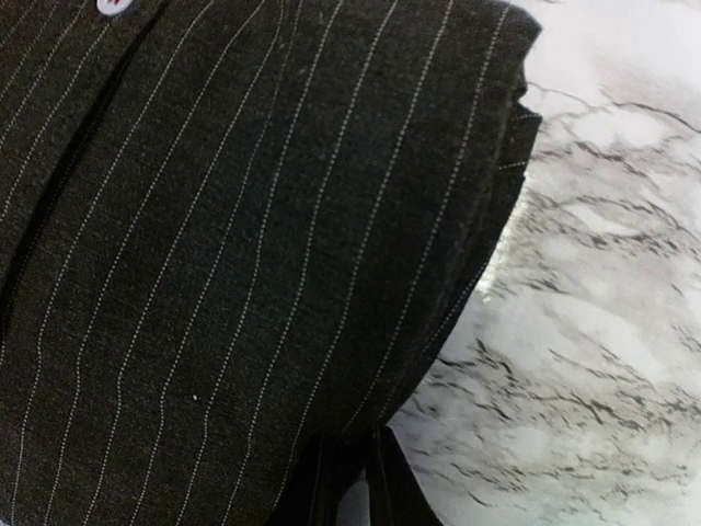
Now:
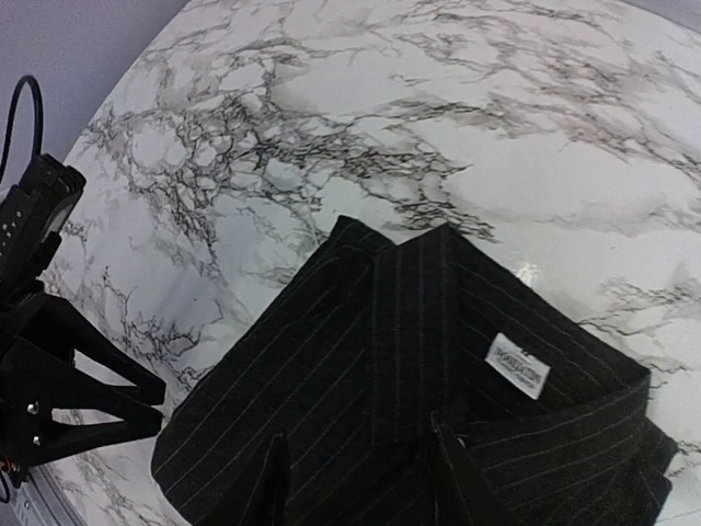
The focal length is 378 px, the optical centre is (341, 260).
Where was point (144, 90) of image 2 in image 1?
out of view
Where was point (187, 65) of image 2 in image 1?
out of view
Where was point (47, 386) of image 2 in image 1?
moved
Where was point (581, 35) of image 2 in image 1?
out of view
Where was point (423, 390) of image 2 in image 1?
moved
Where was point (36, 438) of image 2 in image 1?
moved
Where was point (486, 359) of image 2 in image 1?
moved
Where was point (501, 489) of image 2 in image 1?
moved
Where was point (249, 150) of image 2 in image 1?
out of view
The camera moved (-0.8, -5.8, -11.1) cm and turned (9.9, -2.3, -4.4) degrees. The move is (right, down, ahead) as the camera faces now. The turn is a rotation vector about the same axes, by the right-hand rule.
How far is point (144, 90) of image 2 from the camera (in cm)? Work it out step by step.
Match in image 1: out of view, so can't triangulate
Estimated depth ≈ 41.1 cm
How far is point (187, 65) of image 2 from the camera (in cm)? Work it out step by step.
Match in image 1: out of view, so can't triangulate
Estimated depth ≈ 39.7 cm
